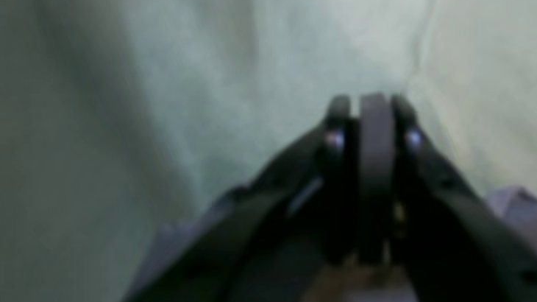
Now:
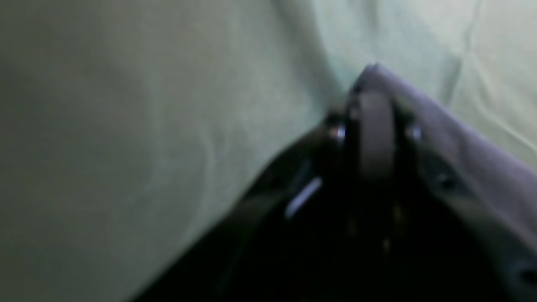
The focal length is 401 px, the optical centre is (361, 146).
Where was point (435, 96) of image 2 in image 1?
hidden
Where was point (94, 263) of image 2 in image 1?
out of view
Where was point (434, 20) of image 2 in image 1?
[357, 24]
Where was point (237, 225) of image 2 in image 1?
on the gripper
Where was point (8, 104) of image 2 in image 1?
out of view
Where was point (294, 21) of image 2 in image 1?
[100, 61]
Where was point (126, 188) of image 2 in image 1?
out of view
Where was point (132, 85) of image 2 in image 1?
out of view
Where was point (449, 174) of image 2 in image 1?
on the gripper
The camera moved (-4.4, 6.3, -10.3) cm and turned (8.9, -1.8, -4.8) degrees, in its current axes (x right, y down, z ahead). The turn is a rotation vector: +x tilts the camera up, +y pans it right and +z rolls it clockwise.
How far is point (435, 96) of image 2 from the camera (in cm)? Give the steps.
In image 1: hidden, so can't triangulate
Depth by eye: about 25.6 cm
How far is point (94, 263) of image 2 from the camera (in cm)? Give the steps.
In image 1: out of view, so can't triangulate
Depth by eye: about 17.9 cm
